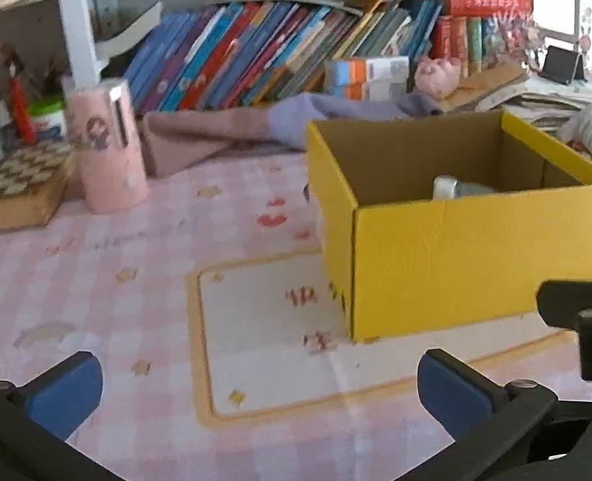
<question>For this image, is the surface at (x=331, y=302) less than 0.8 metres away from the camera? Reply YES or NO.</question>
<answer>YES</answer>
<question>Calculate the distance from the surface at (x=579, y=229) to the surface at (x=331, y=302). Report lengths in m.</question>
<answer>0.226 metres</answer>
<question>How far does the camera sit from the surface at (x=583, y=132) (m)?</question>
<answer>0.669 metres</answer>
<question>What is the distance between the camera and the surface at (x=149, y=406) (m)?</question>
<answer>0.334 metres</answer>
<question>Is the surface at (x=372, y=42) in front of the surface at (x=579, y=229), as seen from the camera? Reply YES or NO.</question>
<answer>NO</answer>
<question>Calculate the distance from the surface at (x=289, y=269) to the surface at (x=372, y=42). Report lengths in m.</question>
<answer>0.564 metres</answer>
